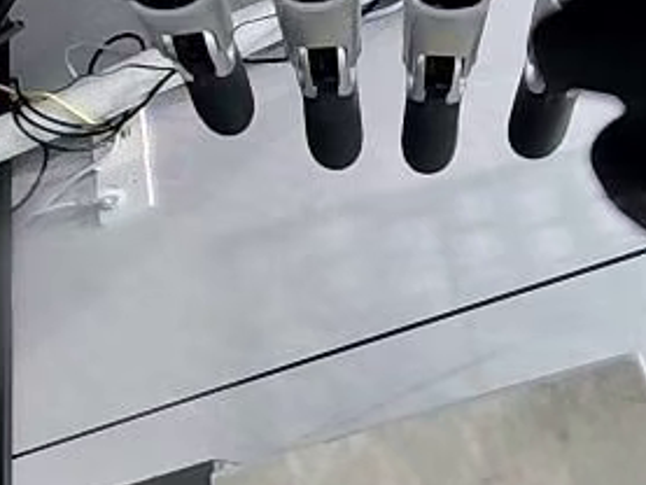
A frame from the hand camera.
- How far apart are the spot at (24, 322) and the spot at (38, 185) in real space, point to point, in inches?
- ~7.2 inches
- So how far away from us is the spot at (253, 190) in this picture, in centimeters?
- ~87.2 centimeters
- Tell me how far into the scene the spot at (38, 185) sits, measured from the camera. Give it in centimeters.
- ~97.9 centimeters
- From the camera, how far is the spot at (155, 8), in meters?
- ~0.122 meters
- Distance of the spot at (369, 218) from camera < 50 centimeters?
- nope
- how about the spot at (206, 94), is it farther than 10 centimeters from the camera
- yep
